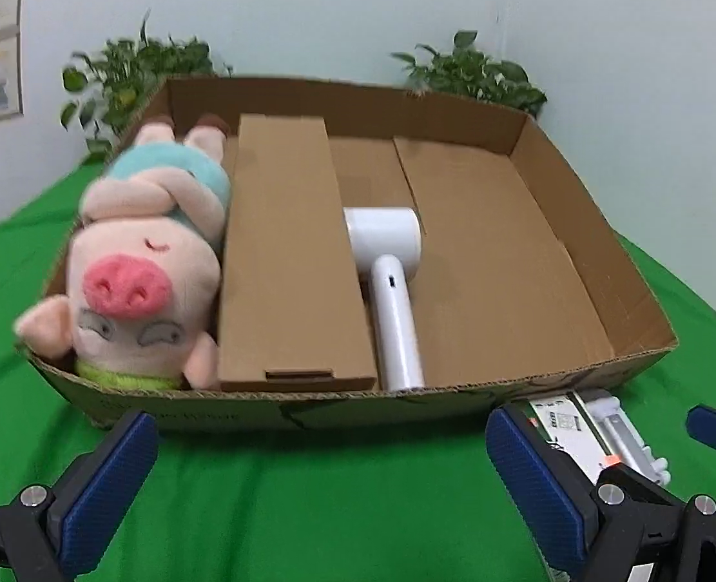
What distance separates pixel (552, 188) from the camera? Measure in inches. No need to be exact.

16 in

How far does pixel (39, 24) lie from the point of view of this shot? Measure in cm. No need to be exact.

75 cm

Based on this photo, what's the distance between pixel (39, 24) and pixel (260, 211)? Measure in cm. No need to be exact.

135 cm

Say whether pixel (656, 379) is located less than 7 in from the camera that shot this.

no

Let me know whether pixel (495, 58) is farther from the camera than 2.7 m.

no

